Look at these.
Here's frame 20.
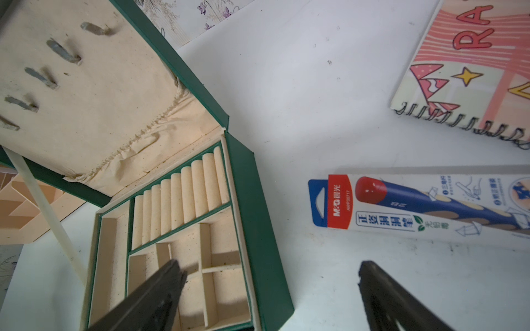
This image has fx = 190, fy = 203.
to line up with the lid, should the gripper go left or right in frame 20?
left

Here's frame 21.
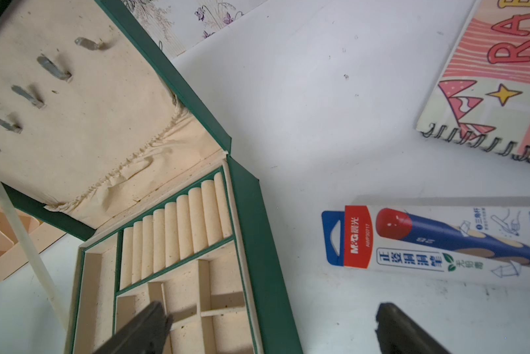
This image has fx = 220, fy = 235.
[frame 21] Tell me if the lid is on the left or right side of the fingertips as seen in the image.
left

